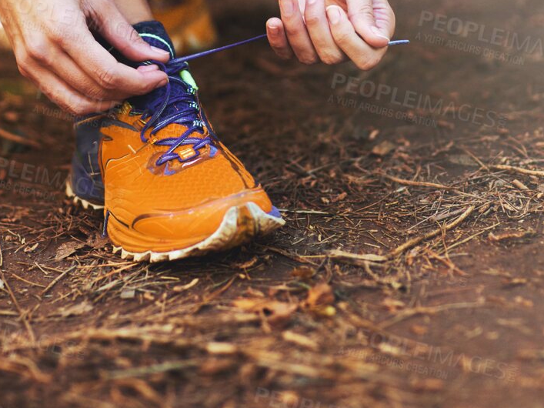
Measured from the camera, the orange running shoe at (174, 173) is 85.2 cm away.
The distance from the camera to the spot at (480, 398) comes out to 72.2 cm.
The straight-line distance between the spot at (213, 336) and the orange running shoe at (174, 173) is 11.8 cm.
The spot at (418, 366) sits 74.7 cm from the camera.
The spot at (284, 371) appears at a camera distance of 74.9 cm.
